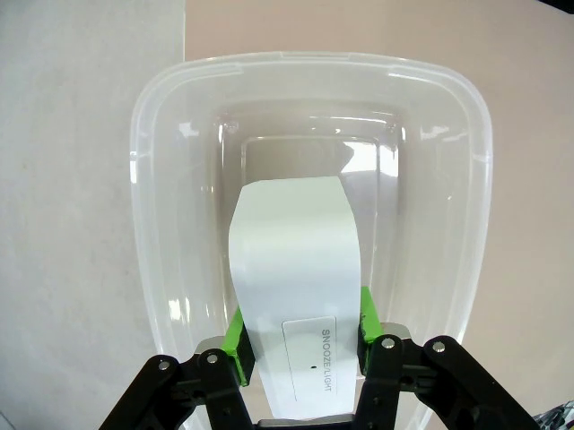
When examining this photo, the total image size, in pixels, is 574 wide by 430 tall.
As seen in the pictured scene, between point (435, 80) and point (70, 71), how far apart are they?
1463 millimetres

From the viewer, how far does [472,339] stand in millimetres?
312

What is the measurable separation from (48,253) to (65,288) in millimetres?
198

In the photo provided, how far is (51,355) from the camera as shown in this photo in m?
1.530

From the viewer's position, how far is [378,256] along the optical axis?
0.288 meters

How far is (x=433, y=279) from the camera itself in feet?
0.961

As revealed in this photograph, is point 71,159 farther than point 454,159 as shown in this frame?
Yes

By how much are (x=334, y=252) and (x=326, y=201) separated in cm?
2.3

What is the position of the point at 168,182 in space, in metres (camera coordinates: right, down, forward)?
(-0.077, -0.024, 0.202)

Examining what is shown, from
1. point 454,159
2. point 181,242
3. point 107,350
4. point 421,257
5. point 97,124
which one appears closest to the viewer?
point 454,159

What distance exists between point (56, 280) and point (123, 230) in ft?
1.869

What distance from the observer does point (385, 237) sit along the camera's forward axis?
0.283m

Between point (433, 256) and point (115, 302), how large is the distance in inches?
58.47

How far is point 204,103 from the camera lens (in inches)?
8.12

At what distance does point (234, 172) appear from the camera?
0.272m

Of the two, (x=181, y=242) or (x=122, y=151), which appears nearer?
(x=181, y=242)

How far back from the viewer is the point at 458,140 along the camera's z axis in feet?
0.589

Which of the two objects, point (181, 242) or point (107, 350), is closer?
point (181, 242)

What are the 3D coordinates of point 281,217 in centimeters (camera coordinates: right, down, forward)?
(-0.2, -0.1, 11.8)

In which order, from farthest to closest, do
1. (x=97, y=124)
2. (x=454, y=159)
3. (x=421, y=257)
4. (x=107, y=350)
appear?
(x=107, y=350), (x=97, y=124), (x=421, y=257), (x=454, y=159)

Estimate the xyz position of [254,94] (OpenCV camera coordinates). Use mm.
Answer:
(-22, -87, 214)

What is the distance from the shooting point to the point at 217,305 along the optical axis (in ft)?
0.996
